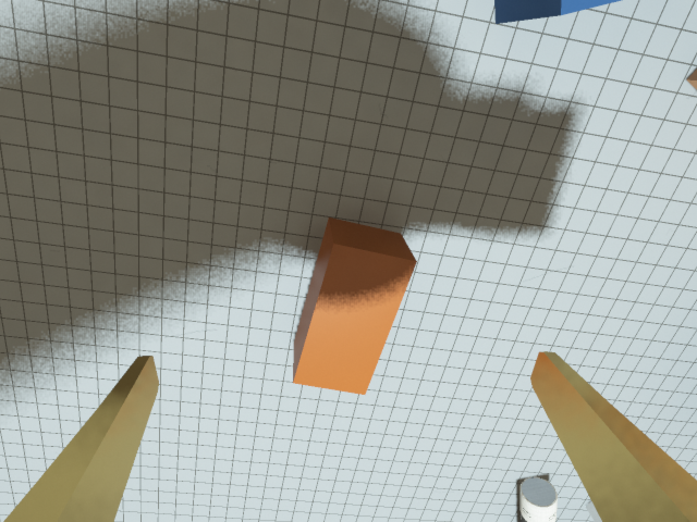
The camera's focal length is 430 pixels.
The estimated depth of the spot at pixel (370,12) from the camera is 0.14 m.
From the lens, the block near (351,306) is about 0.16 m away.
The range offset of the spot at pixel (493,377) beyond the spot at pixel (228,56) is 0.07 m.
Taking depth into account, the block near (351,306) and the spot at pixel (228,56) are 0.10 m apart.
